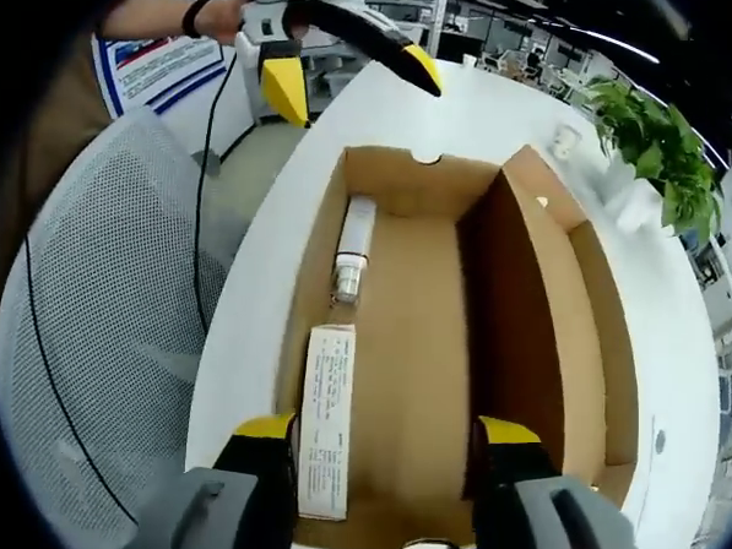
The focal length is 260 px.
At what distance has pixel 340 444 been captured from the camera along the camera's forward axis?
0.385ft

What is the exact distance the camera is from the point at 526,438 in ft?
0.219

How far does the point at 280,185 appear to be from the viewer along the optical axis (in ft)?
1.048

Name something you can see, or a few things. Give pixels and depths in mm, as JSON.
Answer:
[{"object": "opened shoe box", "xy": [455, 349], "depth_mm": 204}, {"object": "white tube", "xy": [354, 244], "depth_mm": 229}]

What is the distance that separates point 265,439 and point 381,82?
808 millimetres

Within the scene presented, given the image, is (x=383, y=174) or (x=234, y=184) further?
(x=234, y=184)

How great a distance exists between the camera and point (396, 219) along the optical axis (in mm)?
281

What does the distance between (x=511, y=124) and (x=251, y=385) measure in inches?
28.82

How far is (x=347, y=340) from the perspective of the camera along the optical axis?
151mm

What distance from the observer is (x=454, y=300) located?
0.229 meters

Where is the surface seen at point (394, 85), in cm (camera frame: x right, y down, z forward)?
(6.6, -53.9, 58.4)

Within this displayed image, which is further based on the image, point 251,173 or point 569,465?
point 251,173

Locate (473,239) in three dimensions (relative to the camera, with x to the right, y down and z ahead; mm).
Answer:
(114, -39, 258)

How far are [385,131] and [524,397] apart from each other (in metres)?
0.435

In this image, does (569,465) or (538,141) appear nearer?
(569,465)

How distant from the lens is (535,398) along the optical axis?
0.121m

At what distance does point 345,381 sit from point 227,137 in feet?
7.141

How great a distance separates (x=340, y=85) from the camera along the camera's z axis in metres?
1.781
